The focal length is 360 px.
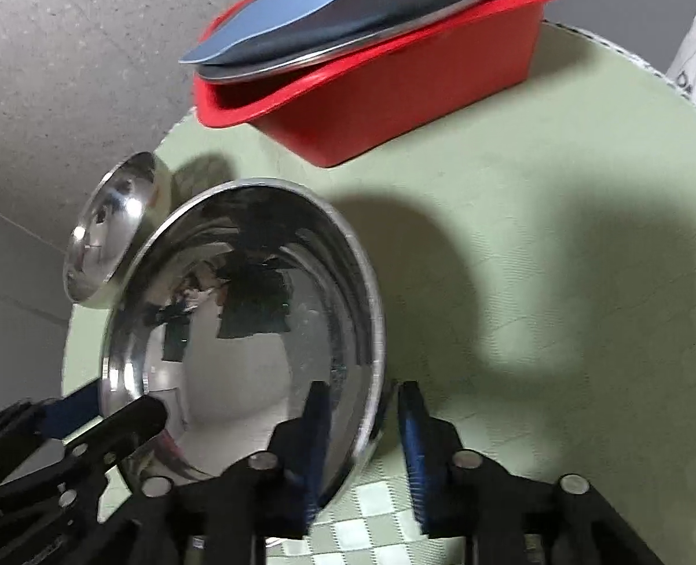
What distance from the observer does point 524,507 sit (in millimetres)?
60

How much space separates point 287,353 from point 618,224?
0.178 meters

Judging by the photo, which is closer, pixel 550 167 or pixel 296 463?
pixel 296 463

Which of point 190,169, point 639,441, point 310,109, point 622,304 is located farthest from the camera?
point 190,169

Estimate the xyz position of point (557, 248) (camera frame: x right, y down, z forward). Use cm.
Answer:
(9.8, -1.7, 14.8)

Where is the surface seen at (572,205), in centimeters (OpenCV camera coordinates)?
(11.1, -4.0, 15.2)

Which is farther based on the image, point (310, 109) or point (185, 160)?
point (185, 160)

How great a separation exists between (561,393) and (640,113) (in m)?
0.180

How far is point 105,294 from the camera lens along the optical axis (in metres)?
0.196

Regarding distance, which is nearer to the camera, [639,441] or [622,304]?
[639,441]

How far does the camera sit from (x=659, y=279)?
0.399ft

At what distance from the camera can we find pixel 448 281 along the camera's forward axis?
164 millimetres

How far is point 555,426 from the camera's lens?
0.400ft

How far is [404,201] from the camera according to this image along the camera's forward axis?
0.188m

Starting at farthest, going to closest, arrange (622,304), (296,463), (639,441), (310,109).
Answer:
1. (310,109)
2. (622,304)
3. (639,441)
4. (296,463)

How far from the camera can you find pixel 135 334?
0.181 m

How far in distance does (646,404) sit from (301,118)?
0.208 meters

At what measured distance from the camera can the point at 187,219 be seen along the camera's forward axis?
6.75 inches

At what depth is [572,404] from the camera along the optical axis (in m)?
0.122

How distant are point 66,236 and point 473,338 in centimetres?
139.2

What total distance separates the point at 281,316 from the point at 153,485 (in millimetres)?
120

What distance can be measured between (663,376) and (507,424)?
0.253 feet

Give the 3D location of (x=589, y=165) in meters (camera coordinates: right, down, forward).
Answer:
(0.129, -0.064, 0.154)
